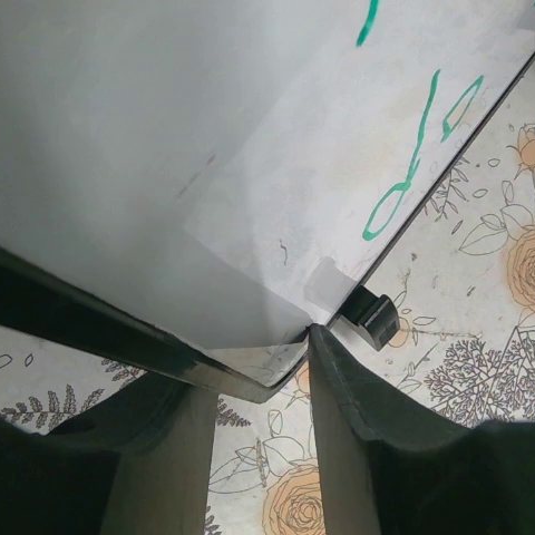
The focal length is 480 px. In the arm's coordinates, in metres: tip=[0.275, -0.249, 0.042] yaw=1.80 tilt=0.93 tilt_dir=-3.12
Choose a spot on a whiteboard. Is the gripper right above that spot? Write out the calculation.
Whiteboard: pixel (193, 149)
Spot straight below the gripper: (266, 332)
Offset right in the image ≈ -0.032 m
Offset up in the image ≈ 0.028 m
Image right, in the arm's axes = (cos(yaw), sin(yaw)) = (cos(1.80), sin(1.80)) = (-0.227, 0.974)
Image up, in the arm's axes = (-sin(yaw), cos(yaw)) = (-0.974, -0.227)
Move = offset right * image right + offset up * image up = -0.032 * (-0.227, 0.974) + 0.028 * (-0.974, -0.227) = (-0.020, -0.038) m
Goal = tip + move = (0.275, -0.249) + (-0.020, -0.038) = (0.255, -0.287) m
Length of the move = sqrt((-0.020)^2 + (-0.038)^2) = 0.043 m
Lined up (within 0.02 m)? 0.043 >= 0.02, so no
